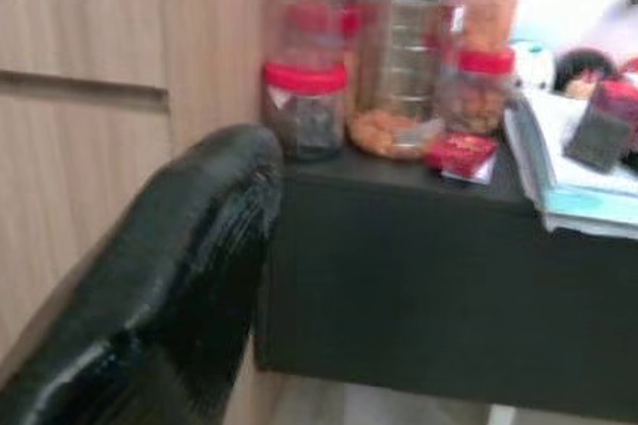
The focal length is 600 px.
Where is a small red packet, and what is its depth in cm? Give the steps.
Location: (458, 154)
Edges: (430, 148), (485, 159)
Span in pixels = sqrt((485 - 430)^2 + (159 - 148)^2) = 56 px
True span: about 6.9 cm
Depth = focal length * true span / span in pixels = 600 * 6.9 / 56 = 73.9 cm
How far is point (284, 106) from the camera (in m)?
0.701
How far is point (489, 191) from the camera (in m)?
0.713
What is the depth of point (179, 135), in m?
0.505
